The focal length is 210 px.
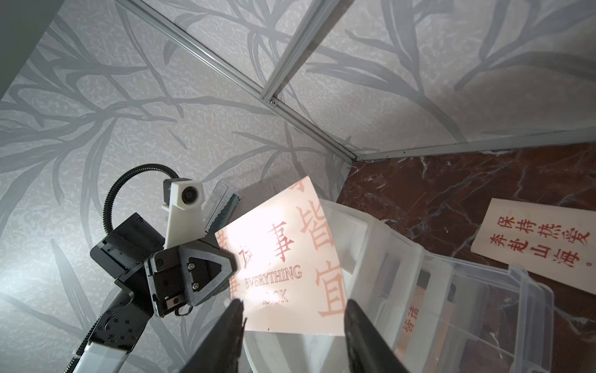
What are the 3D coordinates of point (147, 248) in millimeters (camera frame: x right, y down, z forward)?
(-197, 77, 288)

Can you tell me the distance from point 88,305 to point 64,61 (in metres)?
0.627

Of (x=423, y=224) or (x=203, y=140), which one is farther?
(x=203, y=140)

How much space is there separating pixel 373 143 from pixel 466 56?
0.361 metres

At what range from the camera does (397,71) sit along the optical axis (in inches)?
15.36

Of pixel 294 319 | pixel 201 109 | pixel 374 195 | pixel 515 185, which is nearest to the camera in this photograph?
pixel 294 319

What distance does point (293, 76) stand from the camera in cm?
56.0

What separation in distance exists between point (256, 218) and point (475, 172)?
43.8 centimetres

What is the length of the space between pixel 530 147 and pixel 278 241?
1.472 feet

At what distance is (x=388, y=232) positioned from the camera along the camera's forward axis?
0.854ft

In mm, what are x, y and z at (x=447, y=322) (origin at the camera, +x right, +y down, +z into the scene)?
(245, 195, 326)

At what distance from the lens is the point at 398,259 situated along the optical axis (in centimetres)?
27.3

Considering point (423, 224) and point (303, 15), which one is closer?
point (303, 15)

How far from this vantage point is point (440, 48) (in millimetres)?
317

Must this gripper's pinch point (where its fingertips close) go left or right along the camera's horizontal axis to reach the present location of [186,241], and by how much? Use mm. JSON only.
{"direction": "left", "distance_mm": 134}

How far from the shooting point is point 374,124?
0.573 meters

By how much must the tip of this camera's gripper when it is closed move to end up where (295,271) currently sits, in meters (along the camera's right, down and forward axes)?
(0.002, 0.007, 0.059)

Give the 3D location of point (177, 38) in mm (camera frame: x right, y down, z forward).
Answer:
(-334, -409, 614)

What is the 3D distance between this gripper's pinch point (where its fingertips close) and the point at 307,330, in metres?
0.060

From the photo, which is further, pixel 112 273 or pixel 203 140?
pixel 203 140

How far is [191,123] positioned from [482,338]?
0.787 metres

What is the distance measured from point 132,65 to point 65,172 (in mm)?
326

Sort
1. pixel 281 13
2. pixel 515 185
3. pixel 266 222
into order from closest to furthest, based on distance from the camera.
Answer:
pixel 266 222 → pixel 515 185 → pixel 281 13

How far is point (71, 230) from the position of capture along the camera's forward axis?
1.885 ft

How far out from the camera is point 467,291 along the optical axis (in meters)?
0.325

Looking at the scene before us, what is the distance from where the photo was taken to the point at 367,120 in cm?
57.3

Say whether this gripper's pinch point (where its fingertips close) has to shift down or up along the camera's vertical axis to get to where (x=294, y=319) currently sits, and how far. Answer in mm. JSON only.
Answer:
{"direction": "down", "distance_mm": 37}
